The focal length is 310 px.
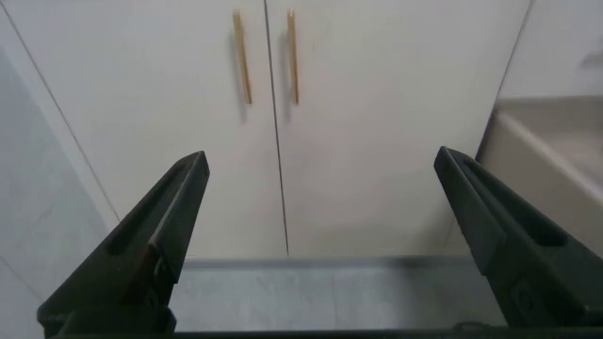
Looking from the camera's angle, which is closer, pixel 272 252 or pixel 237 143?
pixel 237 143

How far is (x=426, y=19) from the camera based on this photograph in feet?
1.457

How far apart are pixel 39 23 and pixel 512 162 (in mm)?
754

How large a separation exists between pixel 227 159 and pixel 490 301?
0.727 meters

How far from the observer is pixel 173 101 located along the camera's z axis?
51.7 centimetres

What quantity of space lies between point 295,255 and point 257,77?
447mm

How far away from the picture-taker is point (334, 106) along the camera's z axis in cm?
52.5

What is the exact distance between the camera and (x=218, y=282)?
82.4 centimetres

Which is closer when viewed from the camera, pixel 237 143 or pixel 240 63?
pixel 240 63

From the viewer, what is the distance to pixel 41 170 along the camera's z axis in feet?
1.760

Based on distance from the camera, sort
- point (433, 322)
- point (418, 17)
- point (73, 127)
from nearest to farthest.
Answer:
1. point (418, 17)
2. point (73, 127)
3. point (433, 322)

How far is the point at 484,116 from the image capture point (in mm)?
537

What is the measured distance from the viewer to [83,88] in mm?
505

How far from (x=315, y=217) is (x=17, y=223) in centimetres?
52.7

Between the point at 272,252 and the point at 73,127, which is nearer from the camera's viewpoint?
the point at 73,127

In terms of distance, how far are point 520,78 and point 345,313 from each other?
0.611m

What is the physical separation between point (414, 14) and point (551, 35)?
0.216 m

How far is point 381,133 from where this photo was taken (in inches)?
21.90

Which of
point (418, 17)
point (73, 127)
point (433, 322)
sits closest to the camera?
point (418, 17)

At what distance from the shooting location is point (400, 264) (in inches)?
33.18

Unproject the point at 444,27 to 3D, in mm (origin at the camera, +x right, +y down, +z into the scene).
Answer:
(211, -216, 451)

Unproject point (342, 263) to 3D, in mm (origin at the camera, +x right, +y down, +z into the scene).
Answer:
(112, 240, 838)

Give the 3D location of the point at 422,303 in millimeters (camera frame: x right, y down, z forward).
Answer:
(303, 322, 768)
